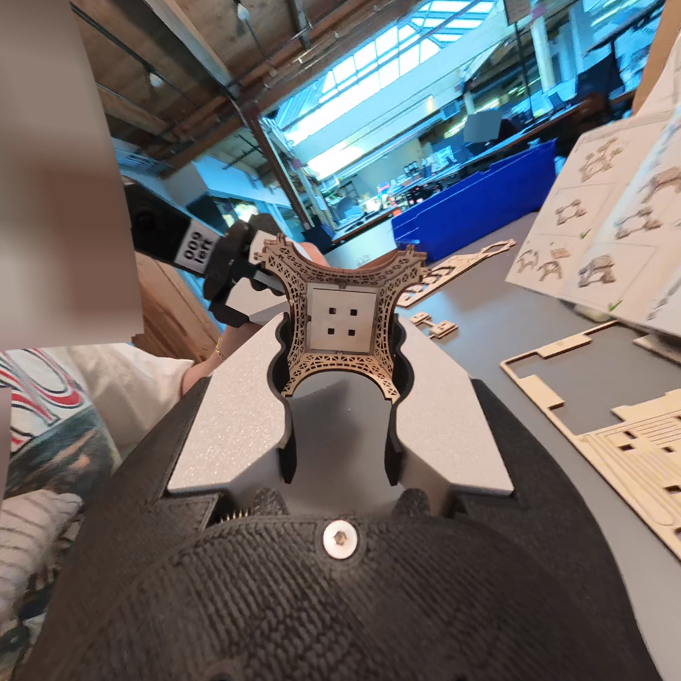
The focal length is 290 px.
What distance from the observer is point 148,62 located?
336.2 centimetres

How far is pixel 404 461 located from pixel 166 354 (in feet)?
3.220

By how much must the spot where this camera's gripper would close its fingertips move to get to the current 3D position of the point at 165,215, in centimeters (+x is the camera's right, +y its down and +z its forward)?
(-13.2, -7.9, 6.2)

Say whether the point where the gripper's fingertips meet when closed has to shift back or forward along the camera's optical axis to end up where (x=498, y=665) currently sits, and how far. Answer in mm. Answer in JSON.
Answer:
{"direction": "back", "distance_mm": 115}

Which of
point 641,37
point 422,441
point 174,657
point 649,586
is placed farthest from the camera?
point 641,37

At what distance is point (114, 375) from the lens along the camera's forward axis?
366 millimetres

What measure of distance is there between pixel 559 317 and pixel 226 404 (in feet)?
0.955

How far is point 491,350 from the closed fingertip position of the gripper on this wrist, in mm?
179

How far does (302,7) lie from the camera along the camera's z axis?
3.392 m

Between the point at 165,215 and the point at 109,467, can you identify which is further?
the point at 109,467

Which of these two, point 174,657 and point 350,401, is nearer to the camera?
point 174,657

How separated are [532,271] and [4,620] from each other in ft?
1.735

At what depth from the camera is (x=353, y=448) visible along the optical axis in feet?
0.782

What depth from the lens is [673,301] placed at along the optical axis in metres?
0.176

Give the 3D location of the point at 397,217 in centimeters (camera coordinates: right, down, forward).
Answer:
(14.8, -31.8, 74.2)

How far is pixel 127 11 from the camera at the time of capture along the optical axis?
2.738 m

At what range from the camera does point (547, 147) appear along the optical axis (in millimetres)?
534

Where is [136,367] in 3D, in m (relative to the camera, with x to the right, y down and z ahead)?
(-0.276, 0.037, 0.386)

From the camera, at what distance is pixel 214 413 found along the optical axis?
0.257ft

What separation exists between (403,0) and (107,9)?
3.648 m

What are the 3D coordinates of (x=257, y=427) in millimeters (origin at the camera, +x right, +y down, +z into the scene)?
(-22, 23, 74)

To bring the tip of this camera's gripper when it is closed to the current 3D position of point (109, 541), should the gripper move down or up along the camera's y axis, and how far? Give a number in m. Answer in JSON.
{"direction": "down", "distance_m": 0.051}

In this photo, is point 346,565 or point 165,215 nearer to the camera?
point 346,565

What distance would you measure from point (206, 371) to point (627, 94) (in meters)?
2.527

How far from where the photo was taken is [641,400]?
6.37 inches

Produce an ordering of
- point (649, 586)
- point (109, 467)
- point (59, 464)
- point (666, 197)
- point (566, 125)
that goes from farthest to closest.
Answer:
point (566, 125)
point (109, 467)
point (59, 464)
point (666, 197)
point (649, 586)

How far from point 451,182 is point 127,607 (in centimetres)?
510.1
